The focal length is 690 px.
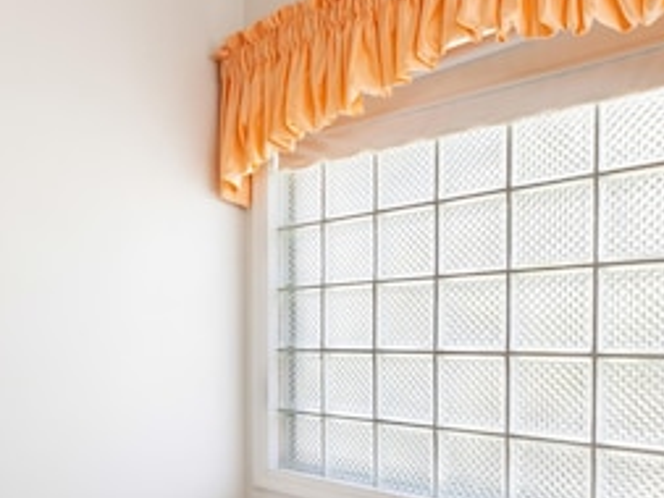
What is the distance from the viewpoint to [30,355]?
5.51 ft

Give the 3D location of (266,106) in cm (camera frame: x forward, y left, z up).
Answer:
(206, 21, 40)

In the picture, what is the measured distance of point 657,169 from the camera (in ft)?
5.24

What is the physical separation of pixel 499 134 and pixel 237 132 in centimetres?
75

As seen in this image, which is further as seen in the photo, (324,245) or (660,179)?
(324,245)

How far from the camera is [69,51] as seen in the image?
73.7 inches

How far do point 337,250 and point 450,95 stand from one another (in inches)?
20.9

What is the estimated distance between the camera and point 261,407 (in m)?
2.16

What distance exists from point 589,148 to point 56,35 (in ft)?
4.43

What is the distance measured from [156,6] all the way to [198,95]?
28 centimetres

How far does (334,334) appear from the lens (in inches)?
82.2

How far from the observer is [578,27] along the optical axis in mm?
1502

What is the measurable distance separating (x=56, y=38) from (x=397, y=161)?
38.6 inches

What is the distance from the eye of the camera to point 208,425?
2.09 m

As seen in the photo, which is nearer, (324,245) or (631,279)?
(631,279)

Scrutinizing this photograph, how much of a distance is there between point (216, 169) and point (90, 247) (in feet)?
1.73

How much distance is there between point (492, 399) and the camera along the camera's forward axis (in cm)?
175

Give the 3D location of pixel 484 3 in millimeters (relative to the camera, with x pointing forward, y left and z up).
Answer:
(1631, -294, 499)

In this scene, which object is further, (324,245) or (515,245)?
(324,245)

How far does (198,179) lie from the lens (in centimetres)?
216

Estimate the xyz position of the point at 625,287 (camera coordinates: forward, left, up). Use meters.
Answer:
(1.60, -0.60, -0.10)
